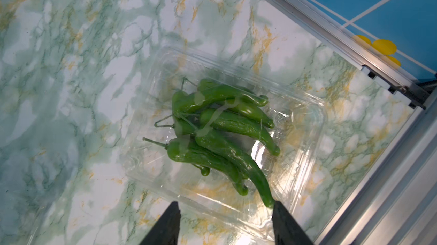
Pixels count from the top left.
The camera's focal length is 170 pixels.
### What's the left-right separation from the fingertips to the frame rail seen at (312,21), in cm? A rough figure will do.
Right by 11cm

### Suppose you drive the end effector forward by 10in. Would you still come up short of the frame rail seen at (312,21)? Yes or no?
No

